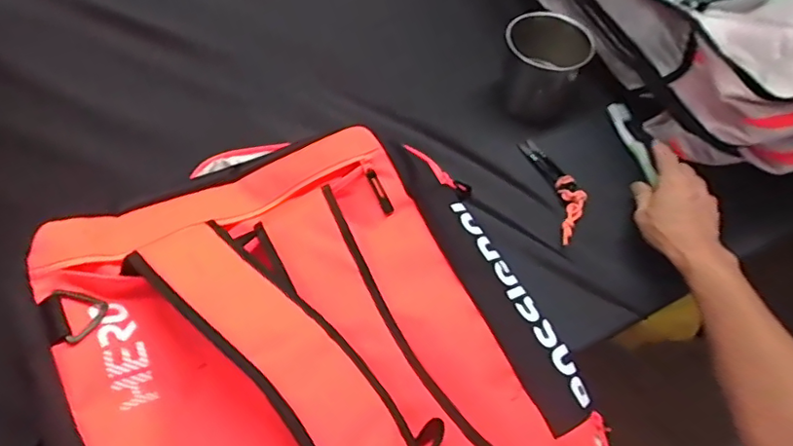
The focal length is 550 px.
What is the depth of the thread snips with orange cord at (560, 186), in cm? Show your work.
Edges: (525, 141), (570, 243)
True size: about 12.9 cm
Size in the image = sqrt((570 - 525)^2 + (243 - 141)^2) = 111 px
Depth = focal length * true size / size in the image = 550 * 12.9 / 111 = 63.9 cm
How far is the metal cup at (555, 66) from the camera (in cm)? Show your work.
Edges: (543, 11), (543, 122)
True size: about 14.3 cm
Size in the image = 122 - 11 = 111 px
Depth = focal length * true size / size in the image = 550 * 14.3 / 111 = 70.9 cm
